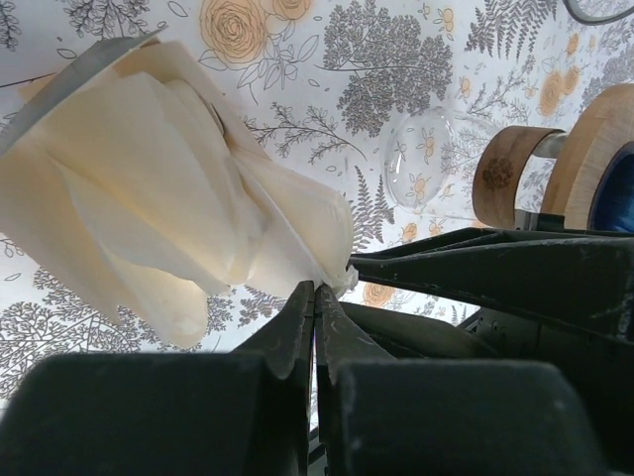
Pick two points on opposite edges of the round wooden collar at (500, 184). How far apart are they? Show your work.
Actual size ≈ 6.5 cm
Edges: (482, 221), (529, 127)
Size in the image = sqrt((529 - 482)^2 + (221 - 127)^2) = 105 px
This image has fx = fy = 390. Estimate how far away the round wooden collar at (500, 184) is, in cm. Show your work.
Distance = focal length * actual size / size in the image = 390 * 6.5 / 105 = 24.1 cm
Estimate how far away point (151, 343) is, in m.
0.241
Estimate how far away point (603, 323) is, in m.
0.085
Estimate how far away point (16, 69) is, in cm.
16.5
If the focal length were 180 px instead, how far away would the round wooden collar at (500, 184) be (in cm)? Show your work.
Distance = focal length * actual size / size in the image = 180 * 6.5 / 105 = 11.1 cm
